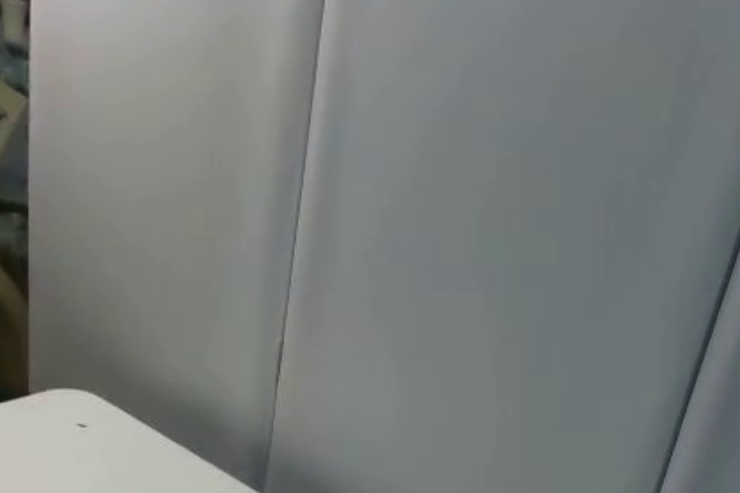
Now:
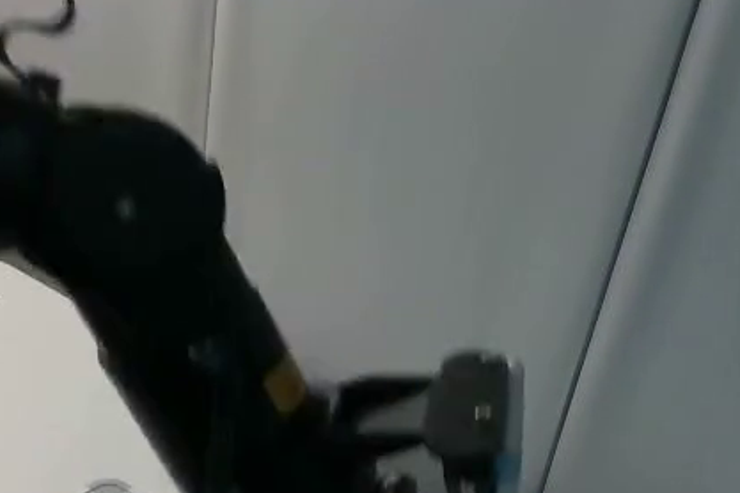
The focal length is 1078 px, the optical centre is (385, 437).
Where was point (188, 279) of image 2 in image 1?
moved
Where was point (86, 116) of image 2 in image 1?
moved
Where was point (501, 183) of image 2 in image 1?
[575, 335]
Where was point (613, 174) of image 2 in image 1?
[685, 331]
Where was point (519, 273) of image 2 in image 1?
[591, 421]
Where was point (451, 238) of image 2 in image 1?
[525, 385]
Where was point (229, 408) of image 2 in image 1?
moved
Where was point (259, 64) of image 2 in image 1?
[346, 219]
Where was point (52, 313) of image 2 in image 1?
[138, 444]
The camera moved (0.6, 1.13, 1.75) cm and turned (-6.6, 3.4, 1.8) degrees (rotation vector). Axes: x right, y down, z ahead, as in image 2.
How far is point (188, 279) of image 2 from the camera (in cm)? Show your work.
Match in image 1: it moved, so can't triangulate
Depth ≈ 30.3 cm
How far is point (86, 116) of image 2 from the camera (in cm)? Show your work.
Match in image 1: it moved, so can't triangulate
Depth ≈ 29.0 cm
